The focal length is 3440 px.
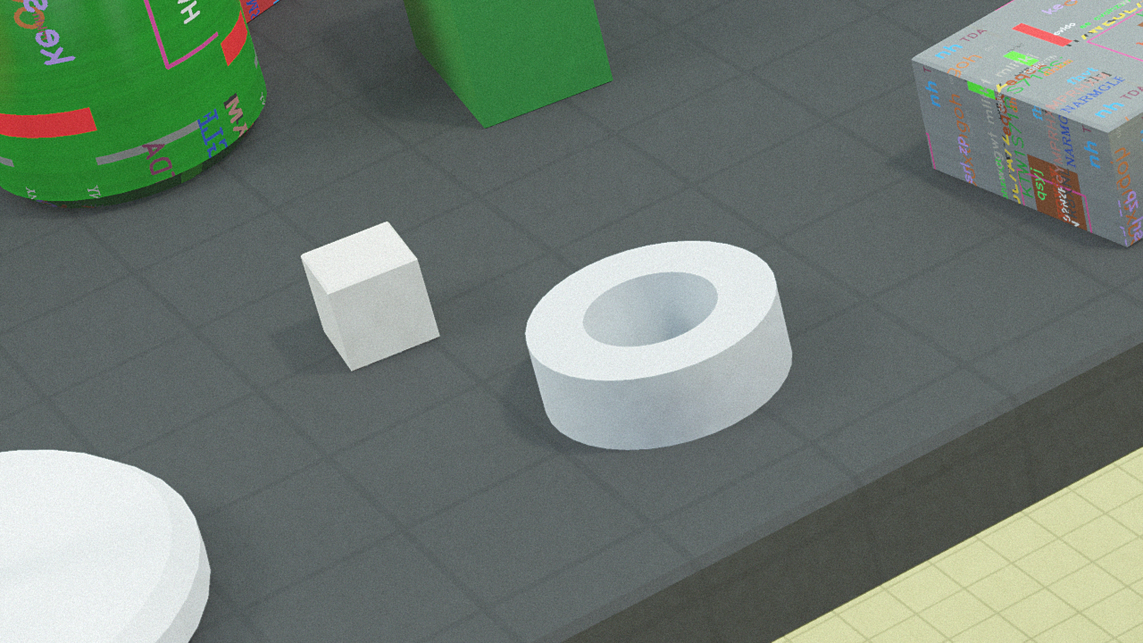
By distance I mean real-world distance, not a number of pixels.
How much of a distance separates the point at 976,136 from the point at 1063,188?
0.100ft

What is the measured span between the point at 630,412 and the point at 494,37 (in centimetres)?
18.0

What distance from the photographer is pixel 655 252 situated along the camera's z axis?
81.6cm

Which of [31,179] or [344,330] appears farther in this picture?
[31,179]

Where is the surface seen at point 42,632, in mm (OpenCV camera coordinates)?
(-114, 67, 739)

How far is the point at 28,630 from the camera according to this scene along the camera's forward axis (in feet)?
2.429

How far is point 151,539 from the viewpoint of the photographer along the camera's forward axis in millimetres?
760

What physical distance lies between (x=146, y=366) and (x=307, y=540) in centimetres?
10.5

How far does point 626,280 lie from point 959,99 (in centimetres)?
9.6

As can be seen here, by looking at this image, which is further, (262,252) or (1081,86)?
(262,252)

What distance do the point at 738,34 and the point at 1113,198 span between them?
17.6 cm

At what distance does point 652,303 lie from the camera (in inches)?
31.97

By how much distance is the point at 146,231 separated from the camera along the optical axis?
0.928m

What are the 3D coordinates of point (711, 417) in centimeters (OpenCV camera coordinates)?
(3.2, 2.2, 77.7)

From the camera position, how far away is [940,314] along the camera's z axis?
2.623ft

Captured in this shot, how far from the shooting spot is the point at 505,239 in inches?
34.59

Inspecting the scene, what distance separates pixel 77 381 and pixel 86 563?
0.116m

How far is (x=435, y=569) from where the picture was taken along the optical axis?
0.758 m

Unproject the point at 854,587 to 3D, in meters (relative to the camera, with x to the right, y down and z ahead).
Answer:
(0.062, 0.059, 0.760)

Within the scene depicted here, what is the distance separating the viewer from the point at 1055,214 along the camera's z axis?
0.823 m
